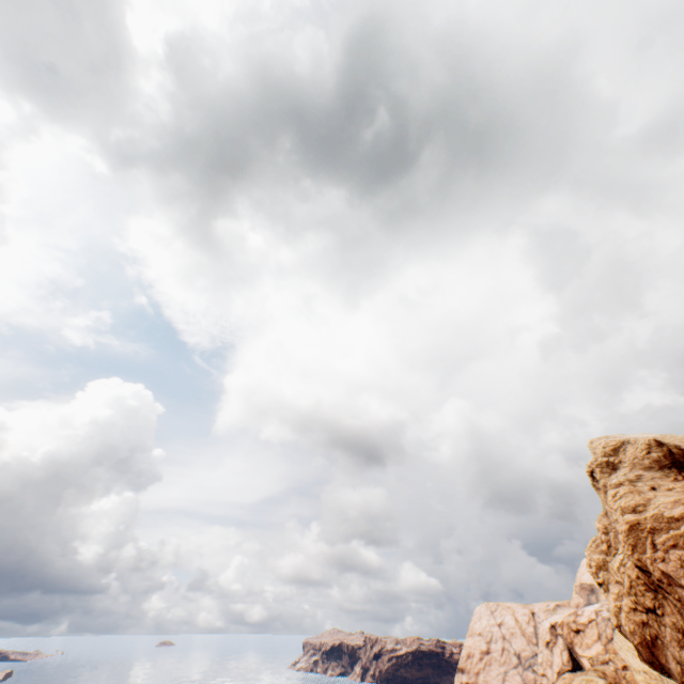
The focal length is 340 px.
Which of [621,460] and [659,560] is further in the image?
[621,460]

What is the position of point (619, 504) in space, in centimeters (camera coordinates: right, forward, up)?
(2643, 3259, -1553)

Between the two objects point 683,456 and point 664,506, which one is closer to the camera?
point 664,506

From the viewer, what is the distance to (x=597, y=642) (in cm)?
7950

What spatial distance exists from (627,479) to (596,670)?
68.5 metres

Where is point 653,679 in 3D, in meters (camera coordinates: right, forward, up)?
(54.74, 60.09, -59.25)

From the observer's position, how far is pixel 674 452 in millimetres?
35156

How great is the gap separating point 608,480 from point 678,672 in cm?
1725

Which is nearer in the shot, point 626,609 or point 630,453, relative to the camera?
point 626,609

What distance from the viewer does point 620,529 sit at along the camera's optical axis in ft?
92.1

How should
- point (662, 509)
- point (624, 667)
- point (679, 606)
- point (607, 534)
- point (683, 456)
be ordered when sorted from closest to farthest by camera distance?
point (679, 606) → point (662, 509) → point (607, 534) → point (683, 456) → point (624, 667)

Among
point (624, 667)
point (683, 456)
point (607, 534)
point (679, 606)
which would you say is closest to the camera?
point (679, 606)

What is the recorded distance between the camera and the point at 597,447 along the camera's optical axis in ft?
137

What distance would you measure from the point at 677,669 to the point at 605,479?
1749 cm

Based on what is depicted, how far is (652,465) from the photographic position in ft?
117

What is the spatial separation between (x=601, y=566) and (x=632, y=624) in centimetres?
544

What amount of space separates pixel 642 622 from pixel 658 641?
120 centimetres

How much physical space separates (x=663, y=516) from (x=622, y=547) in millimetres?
3993

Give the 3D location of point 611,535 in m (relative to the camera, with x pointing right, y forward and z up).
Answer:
(25.23, 31.97, -18.13)

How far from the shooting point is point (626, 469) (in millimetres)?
37156

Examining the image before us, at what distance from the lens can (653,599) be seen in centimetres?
2577

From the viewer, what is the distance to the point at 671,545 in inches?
989

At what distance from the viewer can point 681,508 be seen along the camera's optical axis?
85.5 ft
